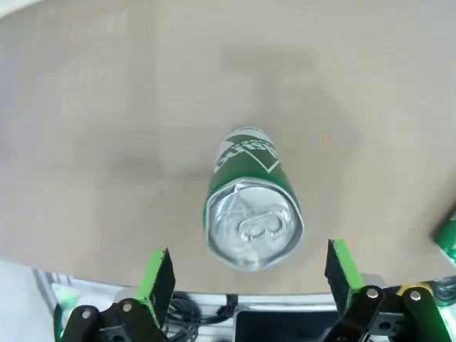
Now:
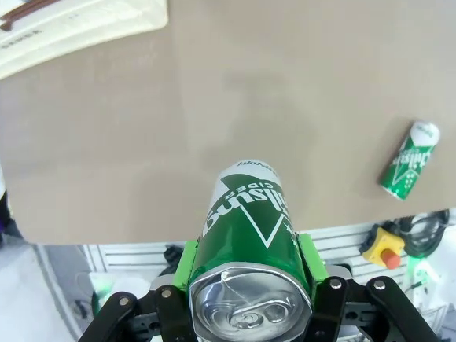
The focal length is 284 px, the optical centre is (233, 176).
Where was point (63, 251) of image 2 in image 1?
hidden
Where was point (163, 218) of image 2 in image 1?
[126, 256]
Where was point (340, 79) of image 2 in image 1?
[413, 83]
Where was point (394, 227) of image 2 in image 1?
hidden
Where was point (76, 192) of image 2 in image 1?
[18, 203]
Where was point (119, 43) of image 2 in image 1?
out of view
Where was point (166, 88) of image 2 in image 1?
[136, 66]
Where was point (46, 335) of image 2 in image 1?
[24, 316]
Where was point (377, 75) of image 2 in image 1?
out of view
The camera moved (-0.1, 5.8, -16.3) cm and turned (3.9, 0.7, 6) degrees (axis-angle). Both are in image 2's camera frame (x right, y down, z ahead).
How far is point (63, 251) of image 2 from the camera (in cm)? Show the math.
Match in image 1: hidden, so can't triangulate
Depth by eye: about 150.4 cm
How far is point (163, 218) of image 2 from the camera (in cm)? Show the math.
Match in image 1: (126, 256)
Lens distortion: too large to triangulate
Depth by eye: about 46.4 cm
